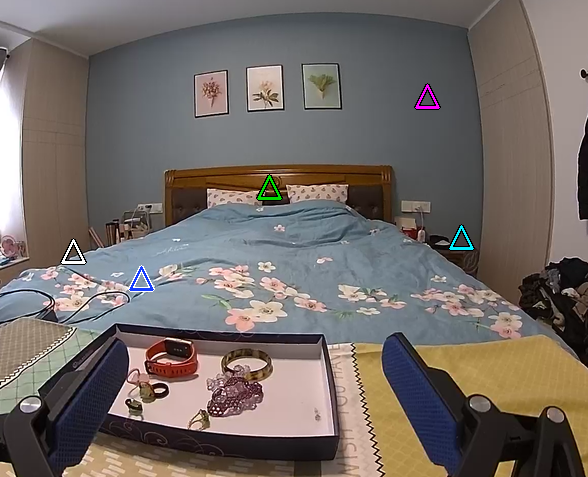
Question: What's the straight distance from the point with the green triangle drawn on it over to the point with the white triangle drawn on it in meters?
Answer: Around 1.91 m.

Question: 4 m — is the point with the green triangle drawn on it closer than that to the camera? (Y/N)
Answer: Y

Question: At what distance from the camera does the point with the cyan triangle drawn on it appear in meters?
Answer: 2.42 m, roughly.

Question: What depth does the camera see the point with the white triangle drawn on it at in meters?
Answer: About 2.38 m.

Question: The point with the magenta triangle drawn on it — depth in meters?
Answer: It's roughly 2.25 m from the lens.

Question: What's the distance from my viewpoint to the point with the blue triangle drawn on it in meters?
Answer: 1.01 m or so.

